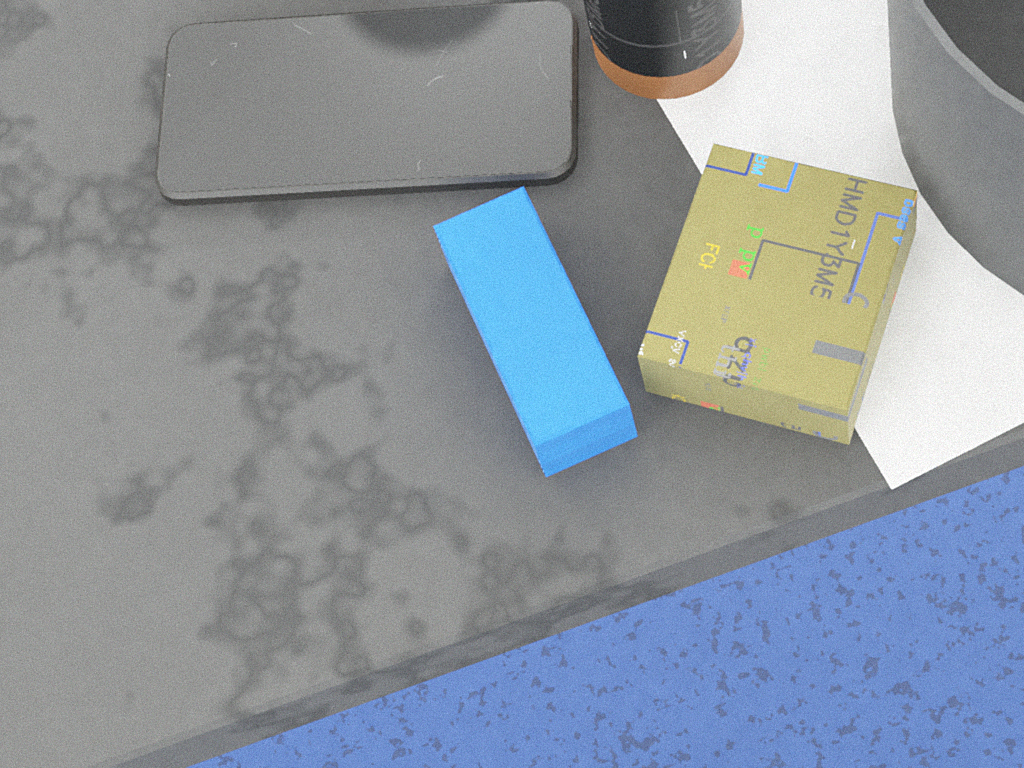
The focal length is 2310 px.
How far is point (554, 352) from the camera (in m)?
0.736
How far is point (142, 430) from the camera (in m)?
0.779
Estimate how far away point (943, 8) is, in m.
0.793
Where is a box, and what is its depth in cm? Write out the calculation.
Pixel: (779, 292)
Edge pixels: (738, 415), (816, 167)
Size in the image = √((816 - 738)² + (415 - 167)²) = 260 px
Physical size ≈ 8.4 cm
Distance from the camera = focal length × physical size / size in the image = 2310 × 8.4 / 260 = 74.6 cm
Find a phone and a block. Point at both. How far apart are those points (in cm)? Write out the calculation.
Phone: pixel (370, 103), depth ≈ 80.7 cm
Block: pixel (536, 332), depth ≈ 74.0 cm
Offset across the image ≈ 10.0 cm
Depth offset = 80.7 - 74.0 = 6.7 cm
Distance = √(offset across the image² + depth offset²) = √(10.0² + 6.7²) = 12.0 cm
